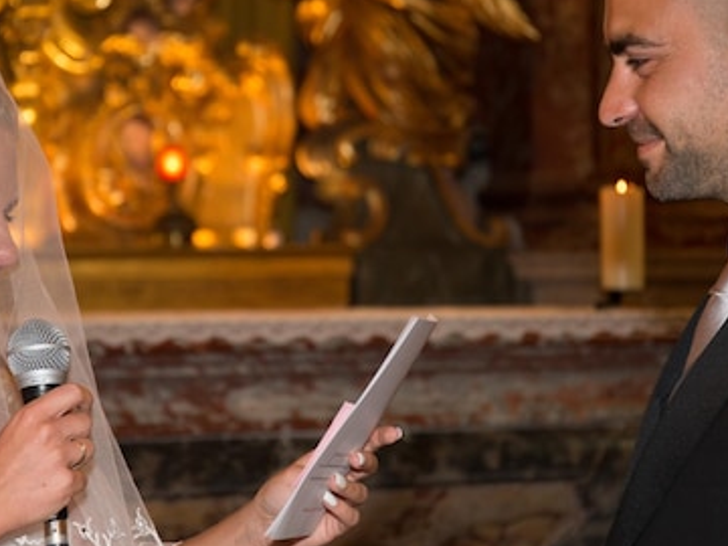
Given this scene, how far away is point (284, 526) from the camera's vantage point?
2715 millimetres

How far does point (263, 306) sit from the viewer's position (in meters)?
6.80

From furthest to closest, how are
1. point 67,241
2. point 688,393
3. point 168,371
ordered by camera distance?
point 67,241, point 168,371, point 688,393

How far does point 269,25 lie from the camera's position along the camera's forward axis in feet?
26.2

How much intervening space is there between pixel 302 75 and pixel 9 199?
4841 millimetres

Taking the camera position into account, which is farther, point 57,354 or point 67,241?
point 67,241

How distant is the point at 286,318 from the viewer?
514 cm

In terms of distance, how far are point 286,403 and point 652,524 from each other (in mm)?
2749

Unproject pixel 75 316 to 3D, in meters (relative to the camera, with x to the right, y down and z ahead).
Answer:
(-0.46, 0.07, 2.95)

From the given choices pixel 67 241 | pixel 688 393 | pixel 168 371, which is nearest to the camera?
pixel 688 393

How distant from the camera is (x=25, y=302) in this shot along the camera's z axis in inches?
114

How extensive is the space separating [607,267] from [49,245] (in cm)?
315

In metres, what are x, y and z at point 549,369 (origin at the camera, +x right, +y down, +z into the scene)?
(0.53, 0.28, 5.33)

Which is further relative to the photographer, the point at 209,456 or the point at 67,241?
the point at 67,241

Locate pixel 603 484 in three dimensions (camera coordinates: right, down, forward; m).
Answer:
(0.71, 0.62, 5.45)

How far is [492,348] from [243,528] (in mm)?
2400

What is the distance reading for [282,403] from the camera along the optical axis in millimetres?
5084

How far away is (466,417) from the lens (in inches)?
208

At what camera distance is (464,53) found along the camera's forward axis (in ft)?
24.2

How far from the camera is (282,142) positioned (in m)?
7.01

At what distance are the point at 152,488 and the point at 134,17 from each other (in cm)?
238

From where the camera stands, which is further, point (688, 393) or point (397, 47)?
point (397, 47)

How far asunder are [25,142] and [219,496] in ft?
7.48
